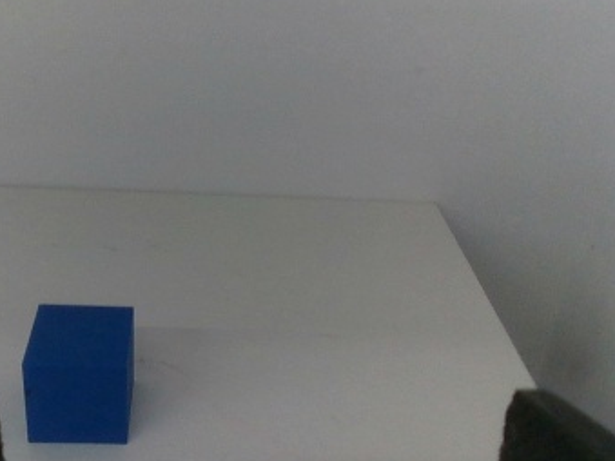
Between pixel (449, 98) and pixel (131, 394), the greater distance from the camera belongs to pixel (449, 98).
Pixel (381, 334) and pixel (131, 394) are 0.17 m apart.
Measured point to point, pixel (400, 411) and pixel (376, 323) are 0.08 m apart.
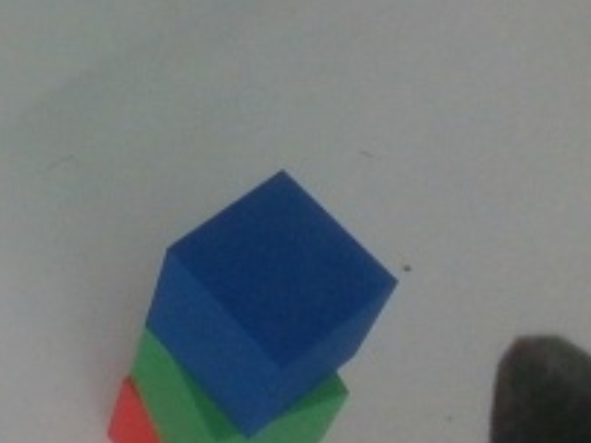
Between pixel (502, 45) and pixel (187, 424), the greater distance from the camera belongs to pixel (502, 45).
Pixel (187, 424) and pixel (502, 45) are 0.32 m apart.
Measured point to point, pixel (505, 126) and pixel (228, 260) are 0.29 m apart.
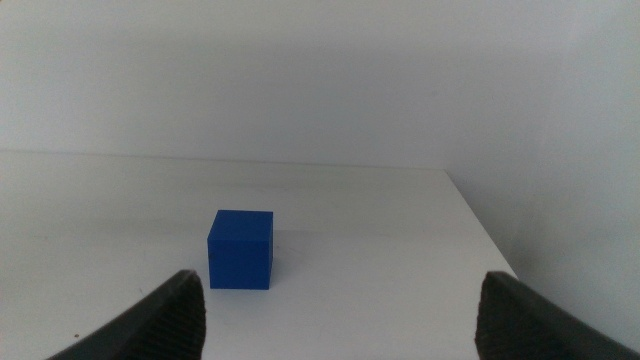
Between pixel (397, 31) and pixel (56, 231), the greater distance from the camera belongs to pixel (397, 31).
Pixel (511, 260) and pixel (553, 257) are 0.12 m apart.
Measured point to point, pixel (97, 194) and pixel (24, 181) are 0.11 m apart.
